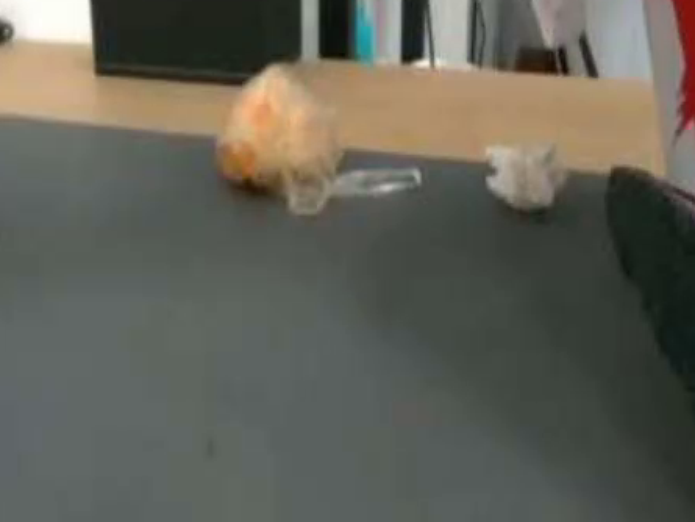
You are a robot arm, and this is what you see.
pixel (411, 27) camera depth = 150.2 cm
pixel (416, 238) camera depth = 46.7 cm
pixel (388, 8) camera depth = 148.3 cm
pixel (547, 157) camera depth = 48.7 cm
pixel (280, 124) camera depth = 50.6 cm
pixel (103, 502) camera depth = 28.1 cm
